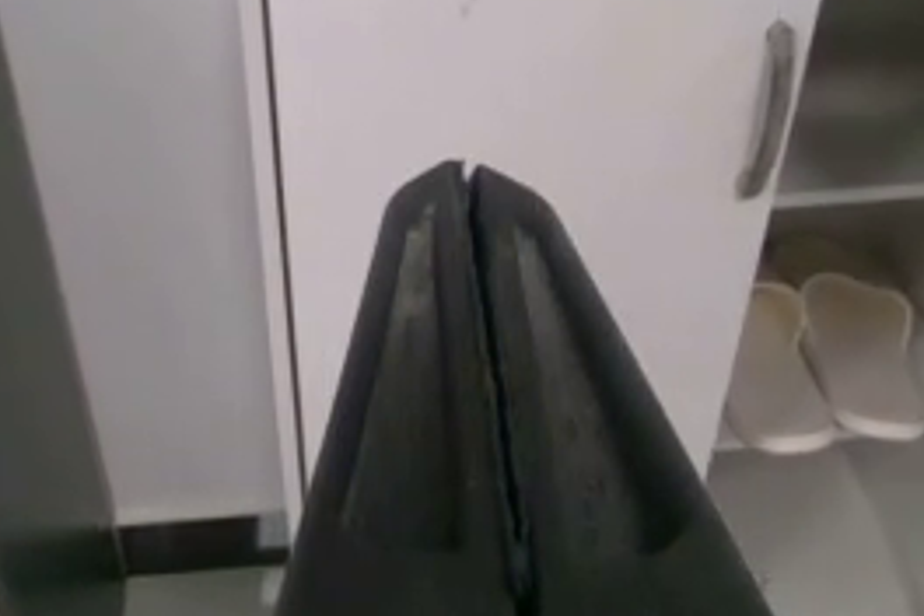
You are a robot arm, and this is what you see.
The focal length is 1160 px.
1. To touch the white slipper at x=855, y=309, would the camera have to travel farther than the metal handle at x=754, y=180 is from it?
yes
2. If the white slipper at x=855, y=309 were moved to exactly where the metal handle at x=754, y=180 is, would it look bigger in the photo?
yes
